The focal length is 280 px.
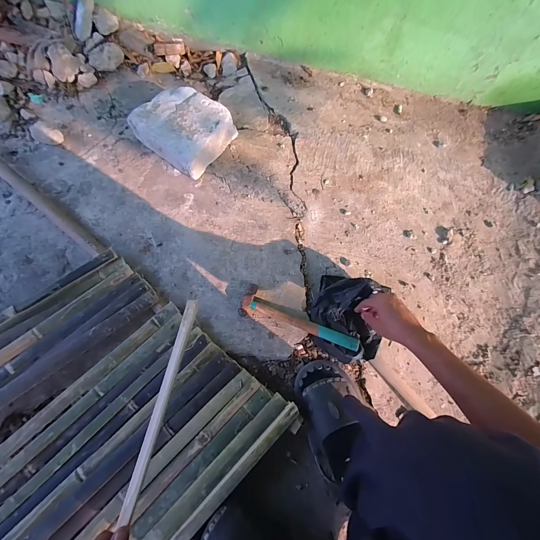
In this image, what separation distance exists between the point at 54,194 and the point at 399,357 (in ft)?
3.33

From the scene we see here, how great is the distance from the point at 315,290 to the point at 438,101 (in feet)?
2.34

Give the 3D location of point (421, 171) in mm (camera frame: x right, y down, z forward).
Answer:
(437, -286, 802)

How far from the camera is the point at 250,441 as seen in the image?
56.3 centimetres

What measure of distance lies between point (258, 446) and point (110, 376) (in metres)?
0.35

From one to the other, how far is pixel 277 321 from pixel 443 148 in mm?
699

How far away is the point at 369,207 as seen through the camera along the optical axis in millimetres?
772

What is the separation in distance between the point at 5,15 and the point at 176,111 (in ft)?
2.60

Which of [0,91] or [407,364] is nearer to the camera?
[407,364]

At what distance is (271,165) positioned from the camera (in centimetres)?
79.9

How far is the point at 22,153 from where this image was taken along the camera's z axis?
0.82 m

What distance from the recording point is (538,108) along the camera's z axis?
2.618ft

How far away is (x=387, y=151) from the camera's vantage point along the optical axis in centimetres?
81.5

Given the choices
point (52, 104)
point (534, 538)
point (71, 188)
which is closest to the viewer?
point (534, 538)

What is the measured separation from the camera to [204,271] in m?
0.70

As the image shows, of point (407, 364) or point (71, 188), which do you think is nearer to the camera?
point (407, 364)

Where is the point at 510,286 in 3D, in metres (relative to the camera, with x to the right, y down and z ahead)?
(0.622, 0.043, 0.720)

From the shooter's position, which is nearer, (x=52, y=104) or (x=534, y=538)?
(x=534, y=538)

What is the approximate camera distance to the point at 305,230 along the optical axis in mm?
747

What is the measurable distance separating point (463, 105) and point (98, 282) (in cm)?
114.9

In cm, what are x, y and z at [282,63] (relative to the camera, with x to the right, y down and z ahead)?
(4.1, -66.3, 89.3)

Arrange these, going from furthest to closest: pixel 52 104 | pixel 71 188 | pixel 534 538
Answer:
pixel 52 104 → pixel 71 188 → pixel 534 538

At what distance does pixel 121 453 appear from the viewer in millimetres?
555
